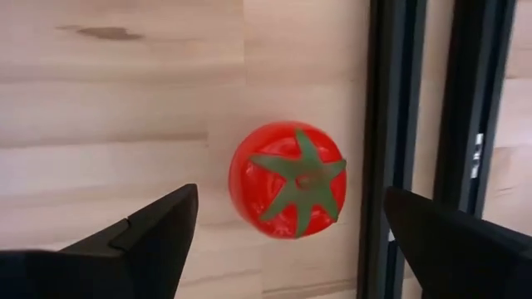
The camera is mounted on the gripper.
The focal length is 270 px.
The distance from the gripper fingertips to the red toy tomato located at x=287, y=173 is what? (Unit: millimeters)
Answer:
12 mm
